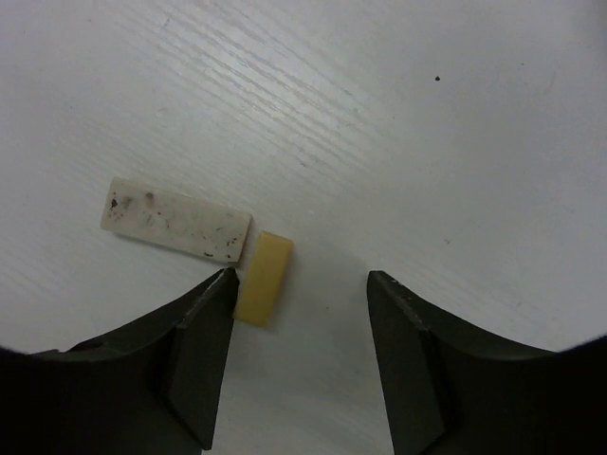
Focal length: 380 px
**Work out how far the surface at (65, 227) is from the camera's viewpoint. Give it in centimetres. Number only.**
14.8

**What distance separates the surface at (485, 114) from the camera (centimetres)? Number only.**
15.6

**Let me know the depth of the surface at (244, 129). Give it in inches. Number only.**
5.9

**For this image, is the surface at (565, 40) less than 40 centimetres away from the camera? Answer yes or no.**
yes

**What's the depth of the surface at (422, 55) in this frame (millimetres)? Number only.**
153

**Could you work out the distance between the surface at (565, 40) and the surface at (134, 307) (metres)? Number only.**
0.212

